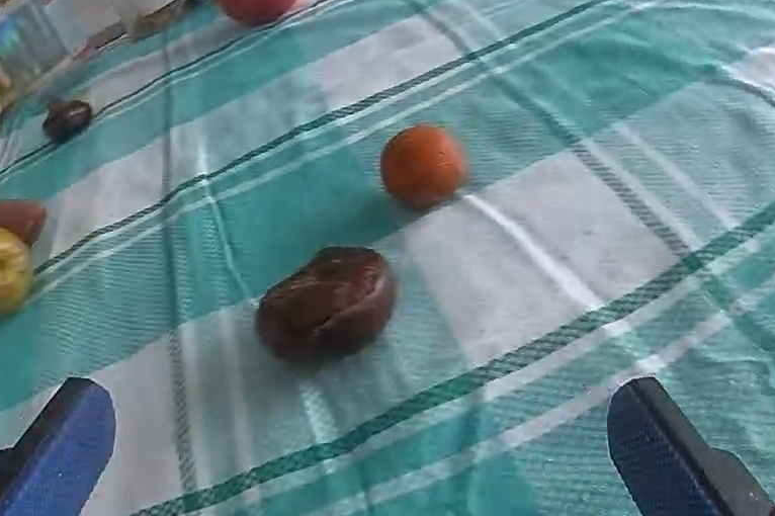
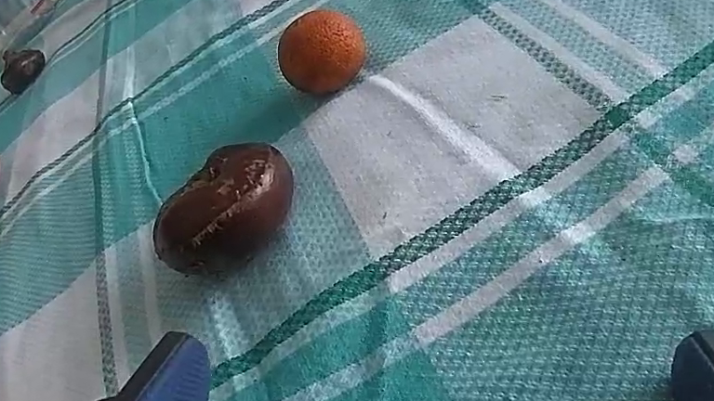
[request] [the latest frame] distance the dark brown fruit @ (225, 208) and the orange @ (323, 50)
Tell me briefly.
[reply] Somewhere around 7.0 centimetres.
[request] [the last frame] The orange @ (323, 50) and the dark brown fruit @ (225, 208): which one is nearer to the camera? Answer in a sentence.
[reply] The dark brown fruit sits closer.
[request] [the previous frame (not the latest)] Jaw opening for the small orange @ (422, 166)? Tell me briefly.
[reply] 3.3 centimetres, roughly.
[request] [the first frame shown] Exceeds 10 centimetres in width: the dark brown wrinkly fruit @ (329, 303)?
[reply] No.
